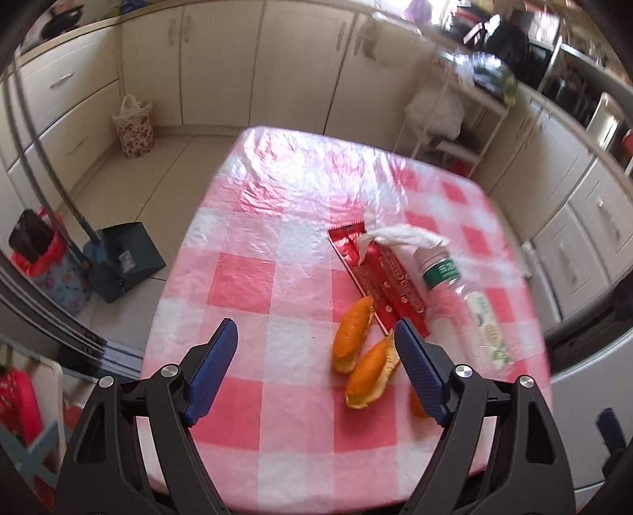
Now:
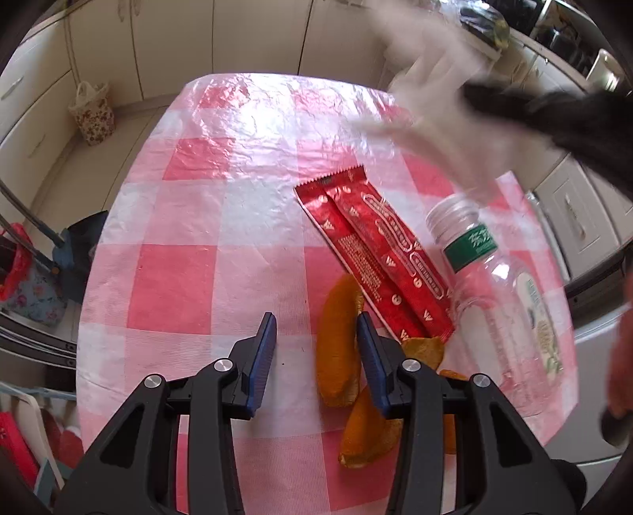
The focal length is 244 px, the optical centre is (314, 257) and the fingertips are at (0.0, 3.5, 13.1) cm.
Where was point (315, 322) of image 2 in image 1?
[336, 315]
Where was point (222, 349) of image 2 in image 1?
[276, 323]
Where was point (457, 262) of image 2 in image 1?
[429, 284]
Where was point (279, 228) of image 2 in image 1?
[316, 256]
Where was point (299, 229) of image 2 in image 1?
[328, 258]
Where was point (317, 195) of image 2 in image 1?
[341, 237]
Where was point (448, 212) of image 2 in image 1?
[428, 252]
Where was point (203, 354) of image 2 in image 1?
[262, 326]
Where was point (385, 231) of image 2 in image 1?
[385, 264]
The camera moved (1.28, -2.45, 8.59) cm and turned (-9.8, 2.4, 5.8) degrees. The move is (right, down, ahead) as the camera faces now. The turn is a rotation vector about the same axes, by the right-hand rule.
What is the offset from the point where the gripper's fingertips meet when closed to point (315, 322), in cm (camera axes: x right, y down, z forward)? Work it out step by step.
Match in image 1: (336, 315)
Lens distortion: small
With the camera's turn undone = (336, 315) rotated by (9.8, -2.4, -5.8) degrees = (329, 270)
Shift in y = 270 - 322 = -52 px
Pixels from centre = 270 - 257 = 13 px
Depth = (focal length * move down - pixels from centre * move ahead) / shift = (244 * (-2.45) - 13 * 8.59) / (-52) = (-597.8 - 111.67) / (-52) = -709.47 / (-52) = 13.6 cm
Right of the camera: about 0.1 cm
Down from the camera: about 3.8 cm
From the fingertips = (right, down, depth) - fingertips = (0.1, 3.8, 13.6) - (0.0, 3.5, 13.1) = (0.1, 0.3, 0.5) cm
Between the fingers? maybe
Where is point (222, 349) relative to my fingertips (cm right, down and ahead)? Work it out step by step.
Match in image 1: (276, 323)
Lens distortion: too large to triangulate
Estimated depth: about 11.9 cm
Right of the camera: about -5.0 cm
Down from the camera: about 5.0 cm
From the fingertips = (right, down, depth) - fingertips = (-5.0, 5.0, 11.9) - (0.0, 3.5, 13.1) = (-5.0, 1.5, -1.2) cm
Between the fingers? no
